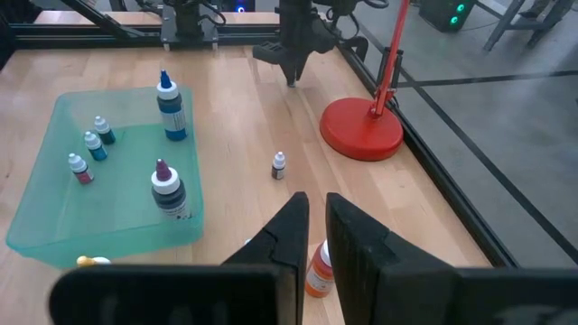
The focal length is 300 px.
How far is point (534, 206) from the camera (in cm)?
173.9
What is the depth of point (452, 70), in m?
2.781
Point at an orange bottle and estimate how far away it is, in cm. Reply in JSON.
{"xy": [320, 281], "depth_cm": 31.2}
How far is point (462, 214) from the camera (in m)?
0.427
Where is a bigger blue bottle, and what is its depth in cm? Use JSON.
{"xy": [169, 99], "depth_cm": 41.8}
